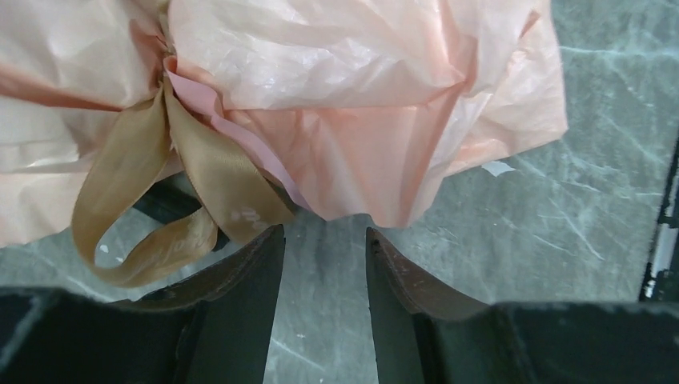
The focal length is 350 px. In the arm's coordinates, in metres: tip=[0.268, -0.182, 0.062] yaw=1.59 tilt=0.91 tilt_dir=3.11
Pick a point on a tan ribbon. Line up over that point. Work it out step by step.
Tan ribbon: at (243, 207)
Spot straight below the gripper: (322, 226)
Error right in the image ≈ -0.034 m
Error up in the image ≈ 0.011 m
Image right, in the arm's axes = (cos(yaw), sin(yaw)) = (cos(1.59), sin(1.59)) = (-0.019, 1.000)
Image up, in the arm's axes = (-sin(yaw), cos(yaw)) = (-1.000, -0.019)
Move = error right * image right + error up * image up = -0.034 * (-0.019, 1.000) + 0.011 * (-1.000, -0.019) = (-0.010, -0.034) m
Goal = tip + move = (0.268, -0.182) + (-0.010, -0.034) = (0.258, -0.216) m
Distance to move = sqrt((-0.010)^2 + (-0.034)^2) = 0.035 m
Already lined up (within 0.02 m)? 0.035 >= 0.02, so no
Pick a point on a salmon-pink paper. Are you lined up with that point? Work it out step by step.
Salmon-pink paper: at (383, 92)
Spot straight below the gripper: (322, 226)
Error right in the image ≈ 0.025 m
Error up in the image ≈ 0.063 m
Image right, in the arm's axes = (cos(yaw), sin(yaw)) = (cos(1.59), sin(1.59)) = (-0.019, 1.000)
Image up, in the arm's axes = (-sin(yaw), cos(yaw)) = (-1.000, -0.019)
Move = error right * image right + error up * image up = 0.025 * (-0.019, 1.000) + 0.063 * (-1.000, -0.019) = (-0.063, 0.024) m
Goal = tip + move = (0.268, -0.182) + (-0.063, 0.024) = (0.205, -0.158) m
Distance to move = sqrt((-0.063)^2 + 0.024^2) = 0.067 m
Lined up (within 0.02 m)? 0.067 >= 0.02, so no
